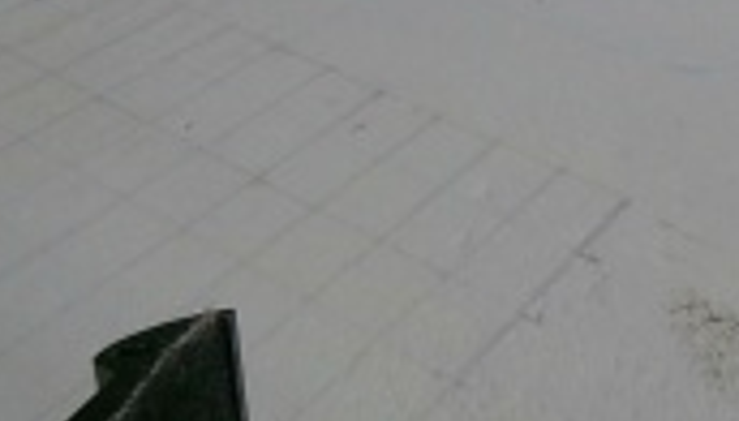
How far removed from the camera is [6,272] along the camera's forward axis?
0.22 meters

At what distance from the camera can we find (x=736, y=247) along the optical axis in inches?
8.23

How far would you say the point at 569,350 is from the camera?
0.621 ft

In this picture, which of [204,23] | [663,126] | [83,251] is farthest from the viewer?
[204,23]

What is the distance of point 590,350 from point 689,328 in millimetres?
23

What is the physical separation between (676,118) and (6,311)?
6.70 inches

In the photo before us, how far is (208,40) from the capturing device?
292 millimetres

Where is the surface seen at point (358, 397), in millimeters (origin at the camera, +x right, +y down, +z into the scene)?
(-2, 37, 184)

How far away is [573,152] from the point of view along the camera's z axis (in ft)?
0.79

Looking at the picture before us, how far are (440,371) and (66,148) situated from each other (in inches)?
4.79

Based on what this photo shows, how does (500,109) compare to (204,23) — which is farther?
(204,23)

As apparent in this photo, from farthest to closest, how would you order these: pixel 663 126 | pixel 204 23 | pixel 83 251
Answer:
pixel 204 23, pixel 663 126, pixel 83 251

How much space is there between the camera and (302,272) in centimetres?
21.3

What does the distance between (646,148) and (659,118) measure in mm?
15

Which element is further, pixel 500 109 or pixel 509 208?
pixel 500 109

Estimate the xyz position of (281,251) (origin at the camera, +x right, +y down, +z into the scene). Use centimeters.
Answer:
(-1.9, 1.0, 21.9)

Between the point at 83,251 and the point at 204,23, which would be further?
the point at 204,23

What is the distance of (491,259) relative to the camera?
21.2 centimetres

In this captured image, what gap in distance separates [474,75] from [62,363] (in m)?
0.14

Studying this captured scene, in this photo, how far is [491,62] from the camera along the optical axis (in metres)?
0.28

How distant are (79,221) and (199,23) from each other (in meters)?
0.09

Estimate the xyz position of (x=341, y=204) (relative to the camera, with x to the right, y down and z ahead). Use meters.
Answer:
(-0.006, -0.001, 0.231)

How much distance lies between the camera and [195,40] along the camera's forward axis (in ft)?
0.96
